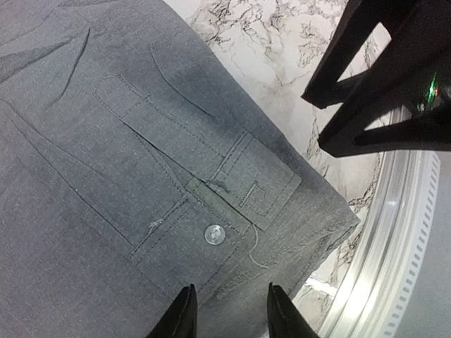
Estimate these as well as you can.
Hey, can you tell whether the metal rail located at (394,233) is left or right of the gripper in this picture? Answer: right
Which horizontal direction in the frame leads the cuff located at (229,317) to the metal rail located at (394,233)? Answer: right
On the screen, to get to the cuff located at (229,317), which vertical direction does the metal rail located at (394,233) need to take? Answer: down
